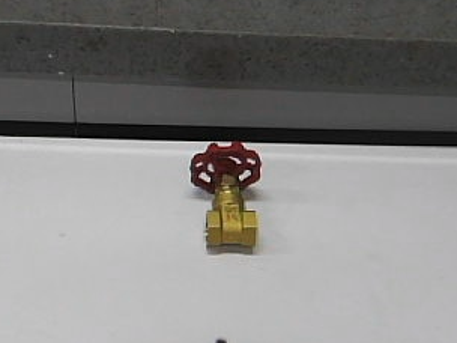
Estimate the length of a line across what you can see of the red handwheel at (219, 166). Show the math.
Physical size ≈ 5.0 cm
Endpoints: (192, 169), (261, 164)
Size in pixels = √((261 − 192)² + (169 − 164)²) = 69 px
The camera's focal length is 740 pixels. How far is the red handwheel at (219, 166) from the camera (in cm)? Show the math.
Depth = focal length × physical size ÷ size in pixels = 740 × 5.0 ÷ 69 = 53.6 cm
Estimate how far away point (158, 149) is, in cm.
59.1
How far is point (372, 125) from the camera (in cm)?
61.0
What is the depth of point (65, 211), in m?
0.53
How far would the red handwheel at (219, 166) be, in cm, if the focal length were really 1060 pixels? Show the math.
Depth = focal length × physical size ÷ size in pixels = 1060 × 5.0 ÷ 69 = 76.8 cm
